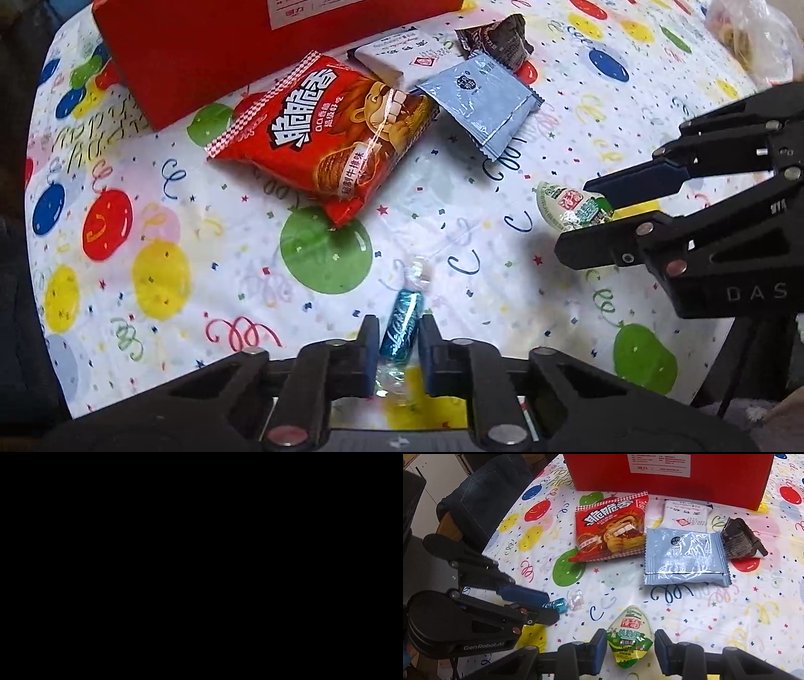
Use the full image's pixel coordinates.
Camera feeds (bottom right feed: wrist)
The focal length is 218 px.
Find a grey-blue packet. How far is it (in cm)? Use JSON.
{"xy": [685, 560], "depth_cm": 20.1}
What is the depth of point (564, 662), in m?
0.079
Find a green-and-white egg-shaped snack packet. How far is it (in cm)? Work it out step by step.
Pixel: (630, 641)
Edges: (615, 619), (644, 656)
Apparent size = √((644 − 615)² + (656 − 619)²) = 47 px
Real size ≈ 3.3 cm
Distance = focal length × real size / apparent size = 218 × 3.3 / 47 = 15.3 cm
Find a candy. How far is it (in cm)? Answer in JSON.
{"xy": [557, 604], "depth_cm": 21.3}
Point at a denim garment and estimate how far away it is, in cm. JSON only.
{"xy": [487, 495], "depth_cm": 43.8}
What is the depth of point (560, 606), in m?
0.213
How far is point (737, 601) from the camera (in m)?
0.197
